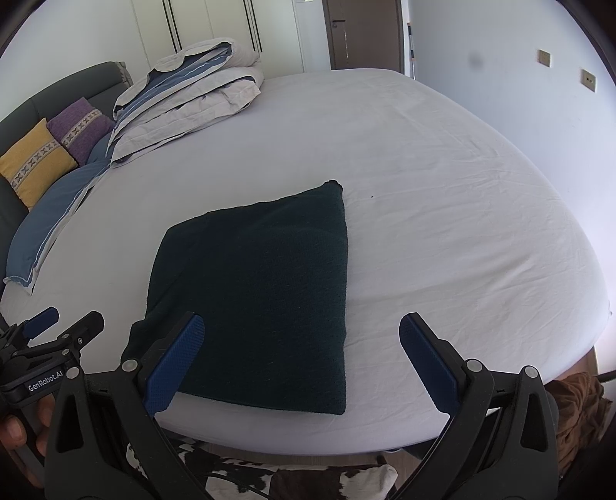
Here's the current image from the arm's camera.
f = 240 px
How far is the spot at (147, 185) from me, looking through this camera?
Answer: 22.5 inches
How far is the spot at (418, 194) from me, looking through this camera?
Answer: 14.7 inches
How far is the spot at (360, 386) from me, looking through this camera?
Answer: 8.7 inches
